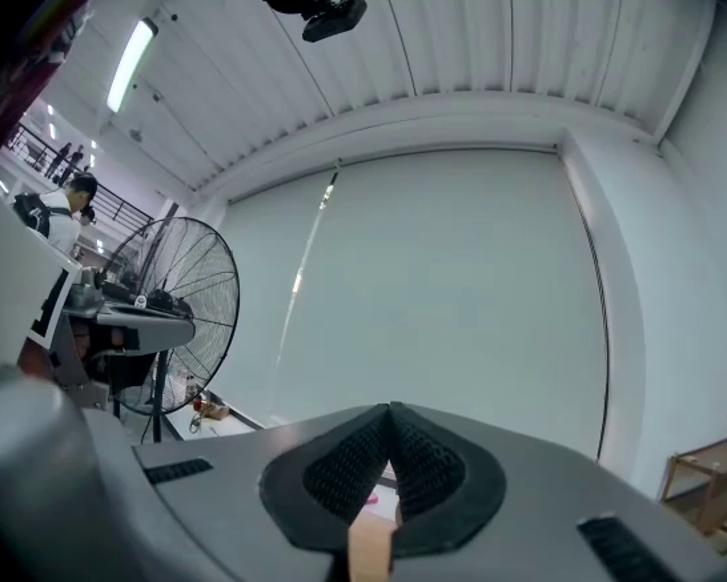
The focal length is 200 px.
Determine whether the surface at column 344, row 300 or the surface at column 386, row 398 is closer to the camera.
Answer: The surface at column 386, row 398.
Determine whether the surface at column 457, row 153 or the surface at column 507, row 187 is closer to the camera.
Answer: The surface at column 507, row 187.
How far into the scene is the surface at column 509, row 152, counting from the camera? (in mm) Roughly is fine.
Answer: 1052 millimeters.
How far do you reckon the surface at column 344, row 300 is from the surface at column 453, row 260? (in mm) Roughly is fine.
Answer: 621 millimeters.
